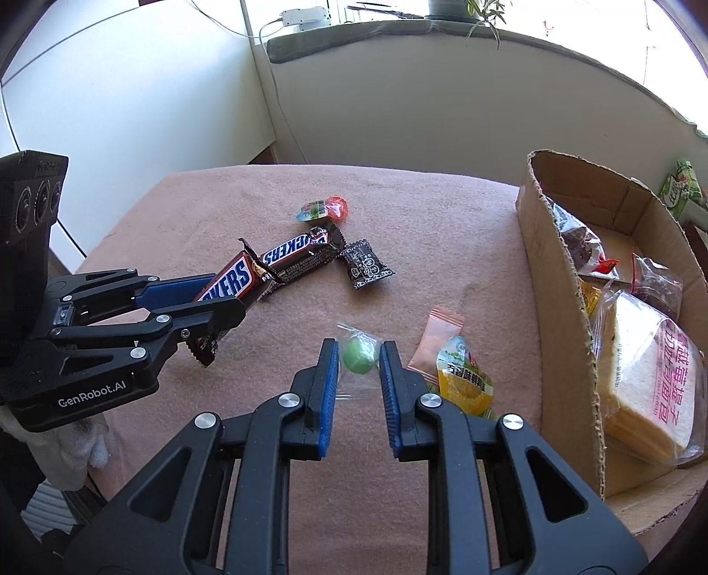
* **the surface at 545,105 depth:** 40.5 centimeters
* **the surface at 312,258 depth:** 19.3 centimeters
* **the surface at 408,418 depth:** 7.3 centimeters
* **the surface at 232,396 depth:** 14.7 centimeters
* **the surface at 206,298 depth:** 14.2 centimeters
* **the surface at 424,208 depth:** 23.3 centimeters
